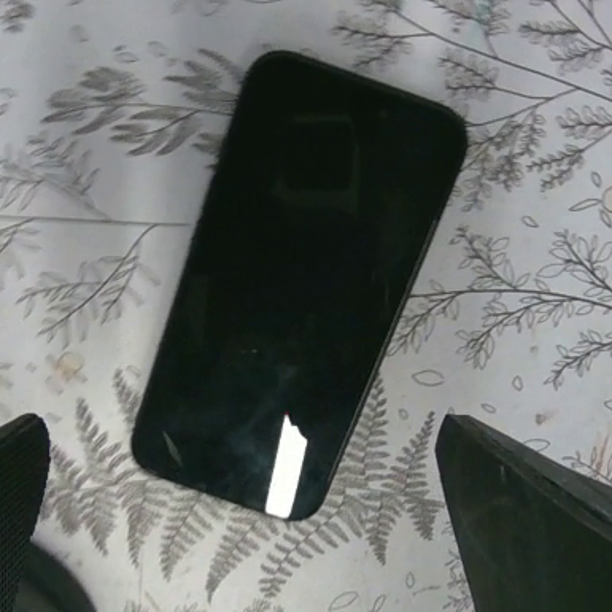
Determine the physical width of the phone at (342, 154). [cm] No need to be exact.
Probably around 7 cm.

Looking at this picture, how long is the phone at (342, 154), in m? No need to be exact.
It's 0.15 m long.

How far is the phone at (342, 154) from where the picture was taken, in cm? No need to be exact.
Roughly 21 cm.

